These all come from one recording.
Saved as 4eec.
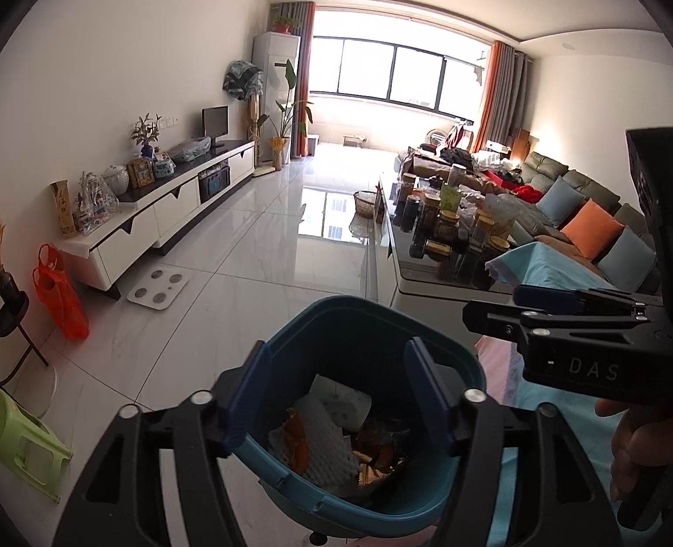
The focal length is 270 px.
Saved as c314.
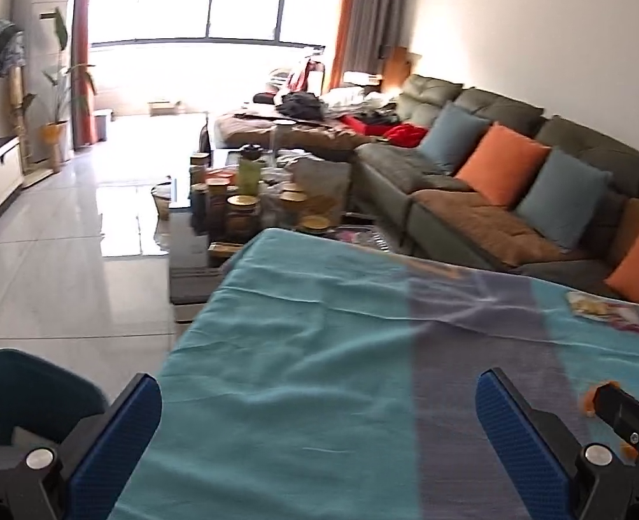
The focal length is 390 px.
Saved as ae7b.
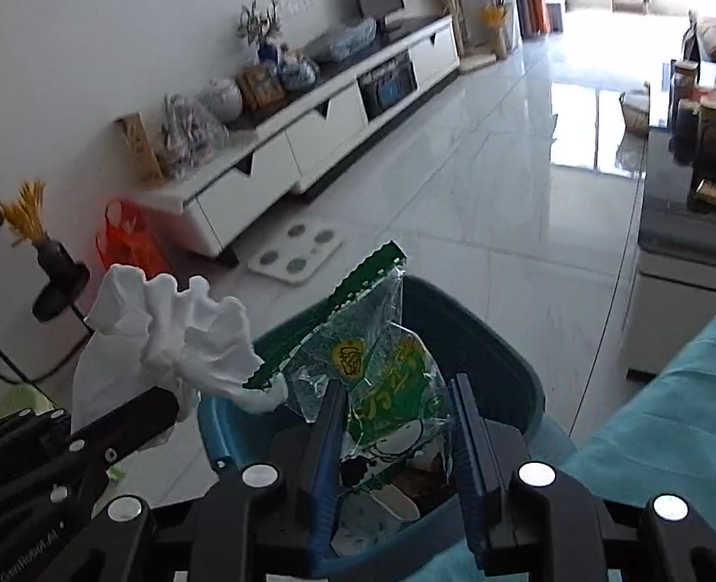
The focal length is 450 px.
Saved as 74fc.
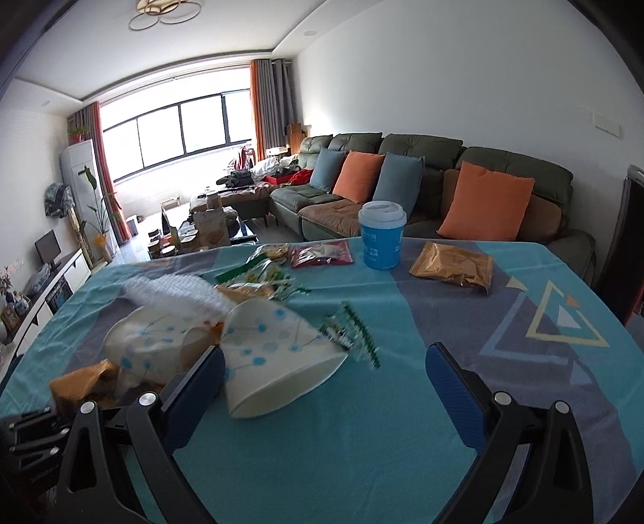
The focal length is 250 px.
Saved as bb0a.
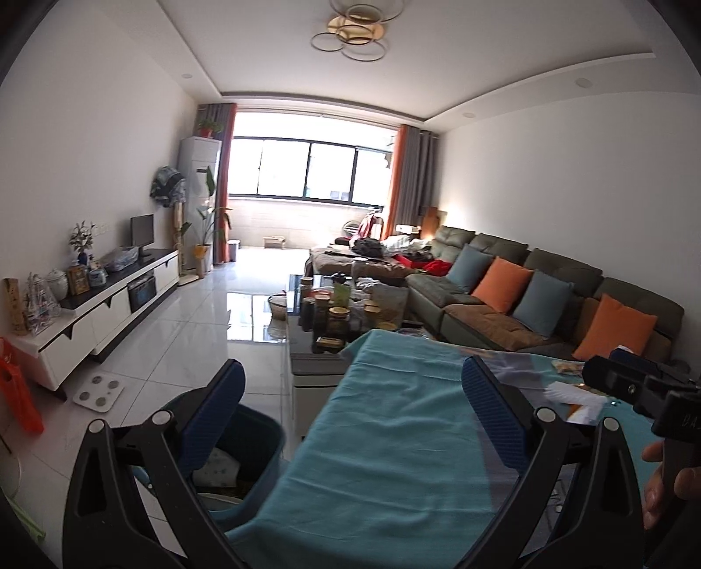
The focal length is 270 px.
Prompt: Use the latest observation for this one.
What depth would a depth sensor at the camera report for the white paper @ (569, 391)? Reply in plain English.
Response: The white paper @ (569, 391) is at a depth of 30.3 centimetres.

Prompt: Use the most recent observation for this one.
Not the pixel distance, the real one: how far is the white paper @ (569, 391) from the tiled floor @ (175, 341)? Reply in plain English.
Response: Between the white paper @ (569, 391) and the tiled floor @ (175, 341), the distance is 206.1 centimetres.

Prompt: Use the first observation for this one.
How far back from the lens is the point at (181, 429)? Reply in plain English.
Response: Seen from the camera, the point at (181, 429) lies at a depth of 5.4 centimetres.

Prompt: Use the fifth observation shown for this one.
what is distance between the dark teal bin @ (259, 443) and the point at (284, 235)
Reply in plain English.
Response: Going straight from the dark teal bin @ (259, 443) to the point at (284, 235) covers 494.0 centimetres.

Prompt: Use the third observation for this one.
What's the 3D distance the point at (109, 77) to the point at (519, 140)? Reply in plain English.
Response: The segment joining the point at (109, 77) and the point at (519, 140) has a length of 171.7 centimetres.

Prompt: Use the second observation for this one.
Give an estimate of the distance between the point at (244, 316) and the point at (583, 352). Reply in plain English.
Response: Straight-line distance, the point at (244, 316) to the point at (583, 352): 36.3 centimetres.

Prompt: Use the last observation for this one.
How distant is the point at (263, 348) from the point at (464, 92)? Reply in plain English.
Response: Measured point to point, the point at (464, 92) and the point at (263, 348) are 316.4 centimetres apart.

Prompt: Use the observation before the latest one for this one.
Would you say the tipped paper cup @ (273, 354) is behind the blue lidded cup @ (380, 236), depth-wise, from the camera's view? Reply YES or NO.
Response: NO

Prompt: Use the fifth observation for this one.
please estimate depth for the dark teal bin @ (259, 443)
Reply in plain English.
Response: Measured from the camera, the dark teal bin @ (259, 443) is 33.0 centimetres away.

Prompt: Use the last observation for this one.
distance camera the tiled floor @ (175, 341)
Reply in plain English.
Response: In camera coordinates, the tiled floor @ (175, 341) has a depth of 157.7 centimetres.

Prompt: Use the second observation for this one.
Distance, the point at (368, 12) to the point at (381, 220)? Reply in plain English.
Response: Measured point to point, the point at (368, 12) and the point at (381, 220) are 247.7 centimetres apart.

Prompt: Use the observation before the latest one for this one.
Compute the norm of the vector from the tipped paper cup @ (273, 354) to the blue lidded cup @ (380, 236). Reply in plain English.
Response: The estimated distance from the blue lidded cup @ (380, 236) to the tipped paper cup @ (273, 354) is 18.8 centimetres.

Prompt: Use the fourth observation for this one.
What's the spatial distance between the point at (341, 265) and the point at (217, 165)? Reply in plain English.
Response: The point at (341, 265) and the point at (217, 165) sit about 510.4 centimetres from each other.

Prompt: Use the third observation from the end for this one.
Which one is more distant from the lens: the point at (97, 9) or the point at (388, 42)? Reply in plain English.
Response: When the point at (97, 9) and the point at (388, 42) are compared by camera distance, the farther is the point at (388, 42).

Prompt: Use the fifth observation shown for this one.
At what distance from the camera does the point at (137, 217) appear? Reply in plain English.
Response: The distance from the camera to the point at (137, 217) is 186.6 centimetres.

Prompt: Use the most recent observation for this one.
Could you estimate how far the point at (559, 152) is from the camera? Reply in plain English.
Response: The point at (559, 152) lies at roughly 164.5 centimetres from the camera.

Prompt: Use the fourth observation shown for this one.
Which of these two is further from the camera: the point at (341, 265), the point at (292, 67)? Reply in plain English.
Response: Comparing how far the point at (341, 265) and the point at (292, 67) are from the camera, the farther is the point at (292, 67).

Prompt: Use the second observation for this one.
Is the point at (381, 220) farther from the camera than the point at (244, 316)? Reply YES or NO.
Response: YES

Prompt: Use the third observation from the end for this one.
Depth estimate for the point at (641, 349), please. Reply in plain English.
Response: Along the camera's viewing axis, the point at (641, 349) is 76.4 centimetres out.

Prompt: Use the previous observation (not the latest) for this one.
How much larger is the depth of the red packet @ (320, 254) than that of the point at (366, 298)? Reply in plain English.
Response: The distance from the camera to the red packet @ (320, 254) exceeds that to the point at (366, 298) by 8.0 centimetres.

